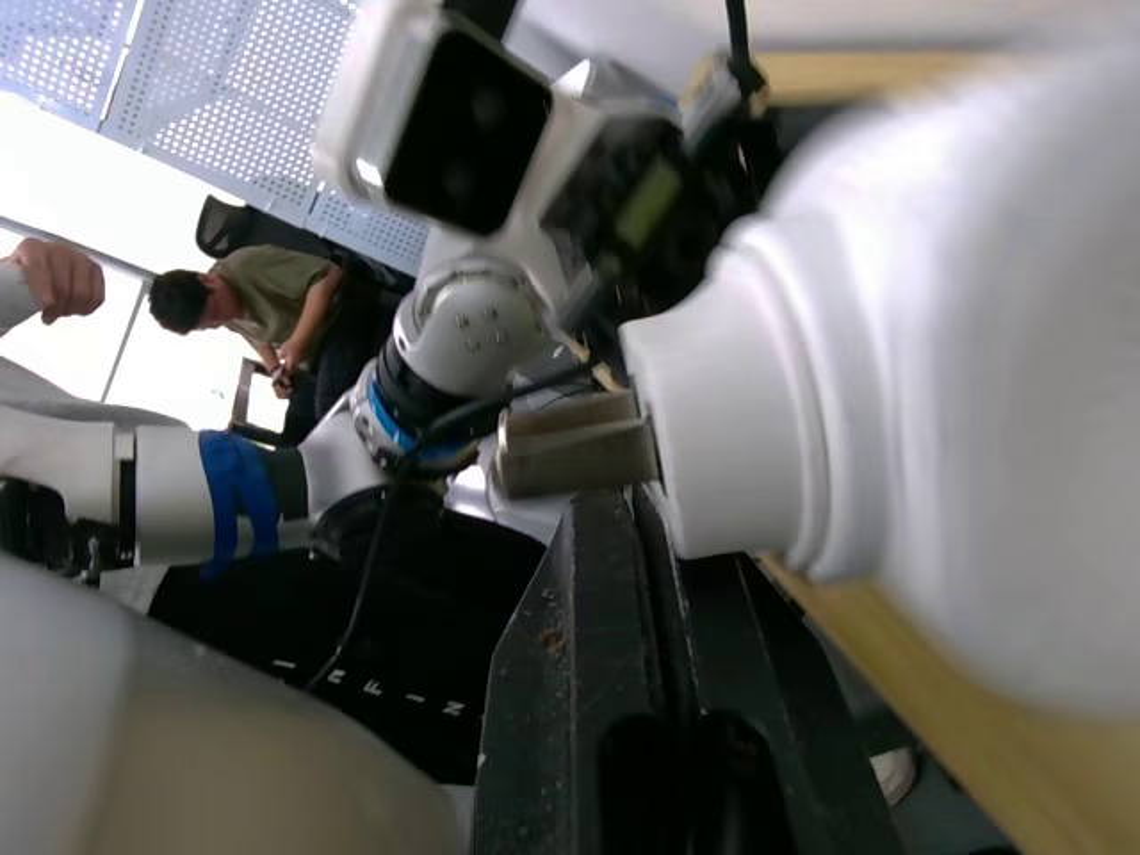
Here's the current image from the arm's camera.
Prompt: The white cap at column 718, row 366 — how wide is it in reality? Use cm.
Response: ~1.5 cm

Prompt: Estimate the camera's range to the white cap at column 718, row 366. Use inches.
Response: ~2.6 in

